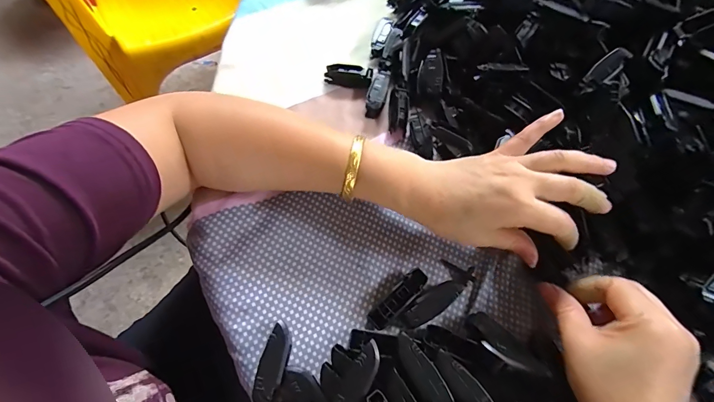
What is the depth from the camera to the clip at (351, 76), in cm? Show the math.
Edges: (324, 74), (372, 78)
True span across the view ~ 4.9 cm
Apparent span = sqrt((372 - 324)**2 + (78 - 74)**2) = 48 px
Focal length ~ 360 px
Depth = focal length * true span / apparent span = 360 * 4.9 / 48 = 36.8 cm
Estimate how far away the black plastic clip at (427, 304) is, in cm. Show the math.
Edges: (404, 327), (455, 281)
True span across the view ~ 5.4 cm
Apparent span = sqrt((455 - 404)**2 + (327 - 281)**2) = 69 px
Depth = focal length * true span / apparent span = 360 * 5.4 / 69 = 28.2 cm
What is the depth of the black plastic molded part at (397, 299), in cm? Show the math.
Edges: (423, 272), (370, 326)
True span across the view ~ 5.9 cm
Apparent span = sqrt((423 - 370)**2 + (326 - 272)**2) = 76 px
Depth = focal length * true span / apparent span = 360 * 5.9 / 76 = 27.9 cm
